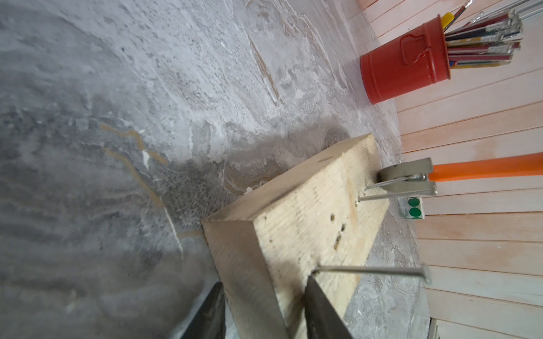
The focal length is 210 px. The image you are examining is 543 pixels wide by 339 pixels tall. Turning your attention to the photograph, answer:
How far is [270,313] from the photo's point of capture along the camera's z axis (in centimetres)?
8.6

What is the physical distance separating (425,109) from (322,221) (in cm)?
69.5

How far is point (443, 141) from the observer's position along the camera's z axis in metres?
0.604

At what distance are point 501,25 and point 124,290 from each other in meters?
0.438

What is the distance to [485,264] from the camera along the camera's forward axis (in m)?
0.546

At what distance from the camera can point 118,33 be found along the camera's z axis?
0.289 feet

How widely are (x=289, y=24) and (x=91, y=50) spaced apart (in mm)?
178

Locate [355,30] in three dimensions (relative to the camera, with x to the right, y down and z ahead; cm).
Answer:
(15.3, -24.1, 38.8)

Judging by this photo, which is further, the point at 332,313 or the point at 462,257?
the point at 462,257

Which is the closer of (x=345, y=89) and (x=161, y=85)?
(x=161, y=85)

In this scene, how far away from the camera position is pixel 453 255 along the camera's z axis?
583mm

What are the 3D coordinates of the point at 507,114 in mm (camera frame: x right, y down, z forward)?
(578, -126, 530)

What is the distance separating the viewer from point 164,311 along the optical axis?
0.086 metres

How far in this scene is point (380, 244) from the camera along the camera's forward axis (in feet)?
1.048

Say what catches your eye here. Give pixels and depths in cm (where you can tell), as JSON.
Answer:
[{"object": "block", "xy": [310, 205], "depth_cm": 11.0}, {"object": "nail", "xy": [387, 184]}]

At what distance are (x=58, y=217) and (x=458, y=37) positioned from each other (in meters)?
0.443

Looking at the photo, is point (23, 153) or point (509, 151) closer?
point (23, 153)

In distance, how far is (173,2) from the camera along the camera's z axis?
11.1 centimetres
